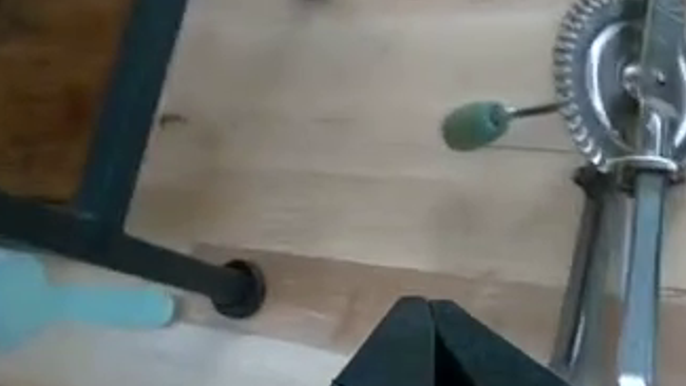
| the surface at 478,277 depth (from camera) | 30.4 centimeters. |
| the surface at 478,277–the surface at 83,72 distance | 18.9 centimeters. |
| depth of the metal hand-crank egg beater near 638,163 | 25.4 centimeters. |
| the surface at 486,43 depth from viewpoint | 33.8 centimeters. |
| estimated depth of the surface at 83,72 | 28.3 centimeters. |
